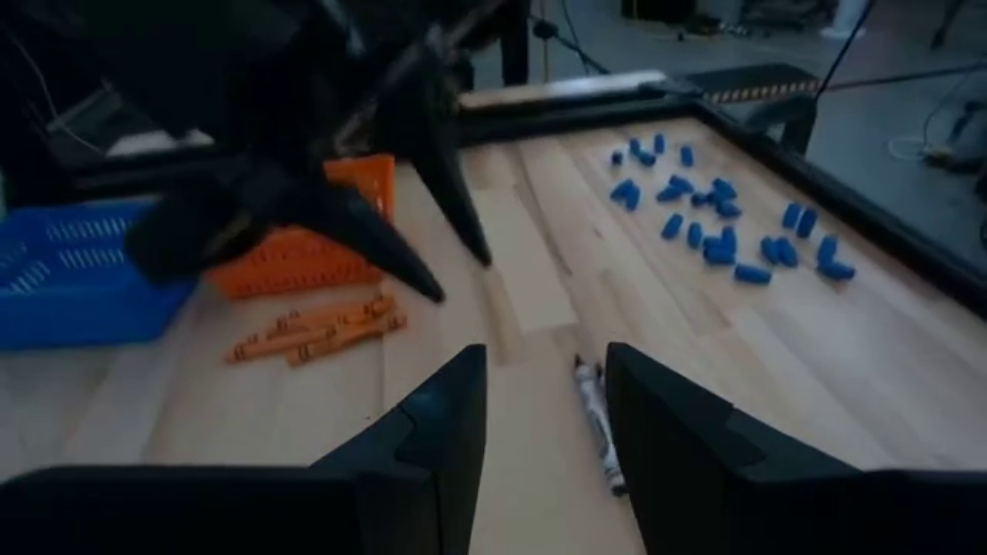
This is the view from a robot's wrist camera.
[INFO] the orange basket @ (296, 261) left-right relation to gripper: left
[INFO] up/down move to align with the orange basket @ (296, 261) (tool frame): down by 6.1 cm
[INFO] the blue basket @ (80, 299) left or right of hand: left
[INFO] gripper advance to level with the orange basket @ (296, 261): 25.4 cm
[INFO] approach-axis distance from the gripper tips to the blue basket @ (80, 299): 19.9 cm
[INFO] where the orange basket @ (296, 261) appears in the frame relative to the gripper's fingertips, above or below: above
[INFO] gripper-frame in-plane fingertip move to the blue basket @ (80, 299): left by 27.9 cm; down by 6.9 cm
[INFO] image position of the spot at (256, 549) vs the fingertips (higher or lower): lower
